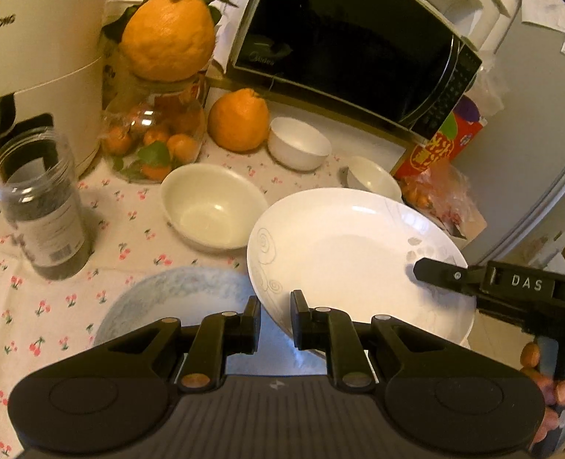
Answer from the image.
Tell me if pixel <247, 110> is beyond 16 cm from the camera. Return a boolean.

True

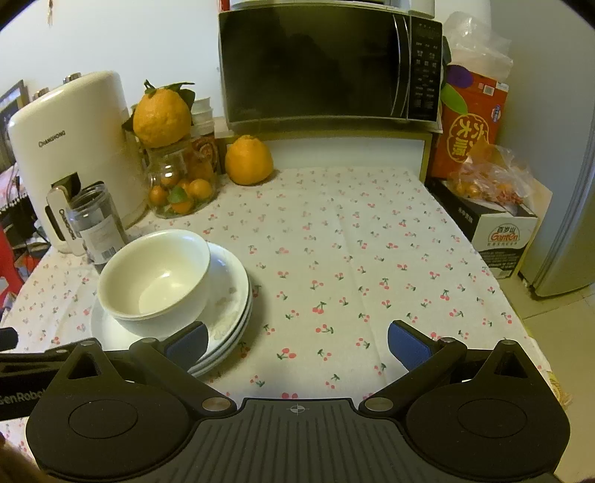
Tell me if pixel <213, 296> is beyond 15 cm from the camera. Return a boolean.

True

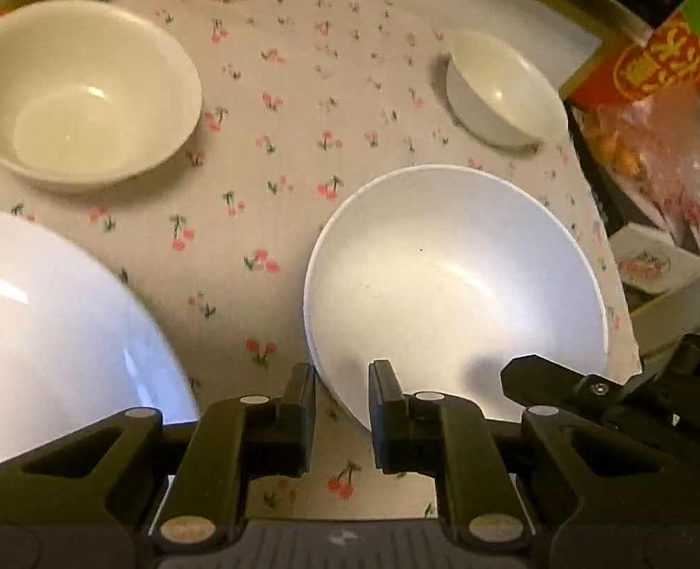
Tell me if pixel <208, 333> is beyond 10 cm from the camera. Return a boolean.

True

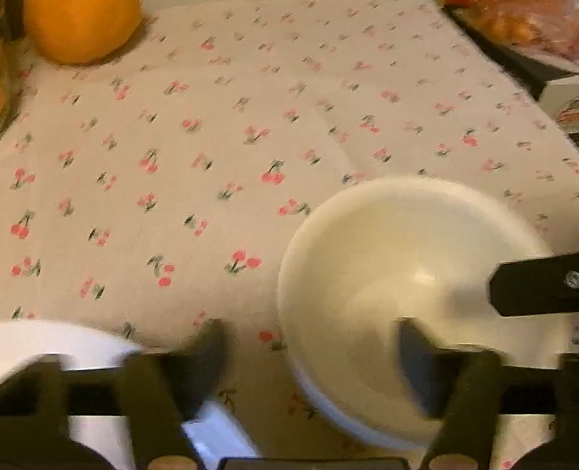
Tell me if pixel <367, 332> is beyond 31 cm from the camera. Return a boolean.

False

